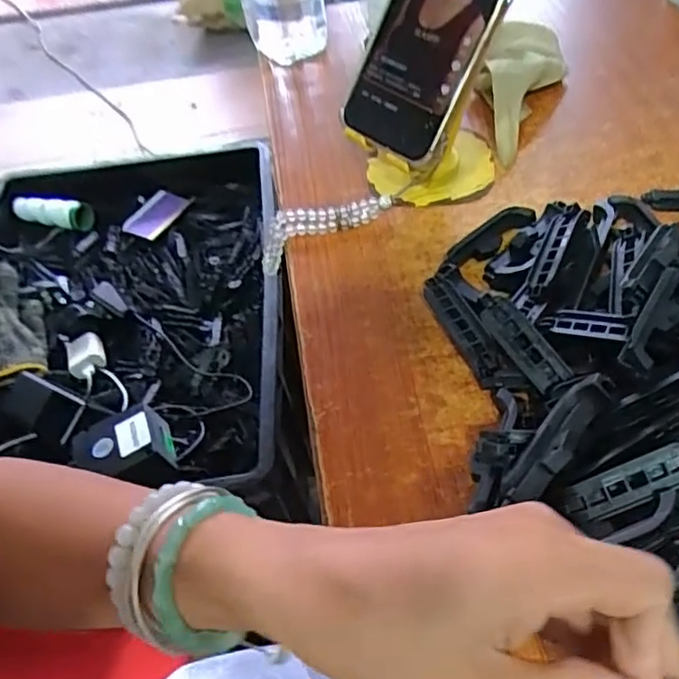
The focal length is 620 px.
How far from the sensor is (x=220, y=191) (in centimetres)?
104.0

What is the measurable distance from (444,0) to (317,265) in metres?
0.182

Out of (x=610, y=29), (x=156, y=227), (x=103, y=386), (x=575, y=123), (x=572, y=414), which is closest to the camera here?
(x=572, y=414)

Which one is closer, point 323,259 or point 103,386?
point 323,259

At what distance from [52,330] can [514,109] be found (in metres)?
0.663

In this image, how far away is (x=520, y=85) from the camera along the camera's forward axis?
454 millimetres

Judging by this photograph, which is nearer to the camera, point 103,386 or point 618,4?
point 618,4

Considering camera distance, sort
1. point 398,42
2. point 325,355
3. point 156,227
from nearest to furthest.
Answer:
1. point 325,355
2. point 398,42
3. point 156,227

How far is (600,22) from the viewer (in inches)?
22.41

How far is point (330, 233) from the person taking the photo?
42.3cm

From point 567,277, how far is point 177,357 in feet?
1.944

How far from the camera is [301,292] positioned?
399mm

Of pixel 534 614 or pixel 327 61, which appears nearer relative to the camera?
pixel 534 614

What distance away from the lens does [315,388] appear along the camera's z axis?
13.63 inches

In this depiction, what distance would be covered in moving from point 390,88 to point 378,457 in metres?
0.240

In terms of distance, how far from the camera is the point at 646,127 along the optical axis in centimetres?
45.4

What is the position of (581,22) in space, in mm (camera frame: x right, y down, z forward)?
(234, -307, 584)

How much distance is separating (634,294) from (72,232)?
911 millimetres

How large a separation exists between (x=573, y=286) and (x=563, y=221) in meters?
0.051

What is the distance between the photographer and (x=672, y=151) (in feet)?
1.430

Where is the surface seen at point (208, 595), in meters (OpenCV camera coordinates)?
(-0.042, 0.084, 0.211)

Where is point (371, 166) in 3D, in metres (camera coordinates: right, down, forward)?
(0.026, -0.126, 0.462)

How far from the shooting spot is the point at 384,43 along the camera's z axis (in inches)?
16.24
